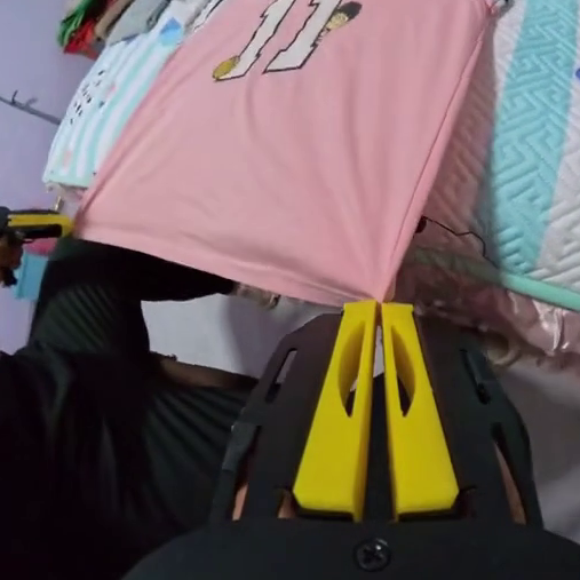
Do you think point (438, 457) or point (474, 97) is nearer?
point (438, 457)

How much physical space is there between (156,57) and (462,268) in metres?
0.640

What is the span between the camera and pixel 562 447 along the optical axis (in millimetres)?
402

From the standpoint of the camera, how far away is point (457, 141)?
0.184m

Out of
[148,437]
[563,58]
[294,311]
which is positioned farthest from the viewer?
[294,311]

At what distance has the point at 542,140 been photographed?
148 millimetres

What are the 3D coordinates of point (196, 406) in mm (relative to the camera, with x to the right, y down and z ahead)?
(-96, 111, 304)

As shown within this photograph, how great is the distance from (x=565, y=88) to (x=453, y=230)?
0.141 metres

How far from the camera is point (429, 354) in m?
0.084

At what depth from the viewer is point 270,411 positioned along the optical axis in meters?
0.078

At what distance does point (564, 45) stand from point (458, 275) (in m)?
0.217

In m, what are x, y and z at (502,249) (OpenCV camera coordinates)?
(0.135, -0.028, 0.175)

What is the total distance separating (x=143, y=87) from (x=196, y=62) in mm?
156

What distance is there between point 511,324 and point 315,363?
0.217 metres

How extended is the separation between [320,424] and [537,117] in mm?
228

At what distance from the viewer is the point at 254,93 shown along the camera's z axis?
29.2cm

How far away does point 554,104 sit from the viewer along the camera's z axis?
14.6 centimetres

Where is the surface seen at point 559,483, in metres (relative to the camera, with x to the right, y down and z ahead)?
(0.489, 0.377, 0.389)

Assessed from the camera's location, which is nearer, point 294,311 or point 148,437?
point 148,437

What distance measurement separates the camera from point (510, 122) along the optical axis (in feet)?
0.533

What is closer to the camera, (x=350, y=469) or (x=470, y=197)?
(x=350, y=469)

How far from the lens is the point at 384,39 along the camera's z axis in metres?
0.226

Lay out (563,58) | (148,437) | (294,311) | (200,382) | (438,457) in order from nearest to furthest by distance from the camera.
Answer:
(438,457)
(563,58)
(148,437)
(200,382)
(294,311)
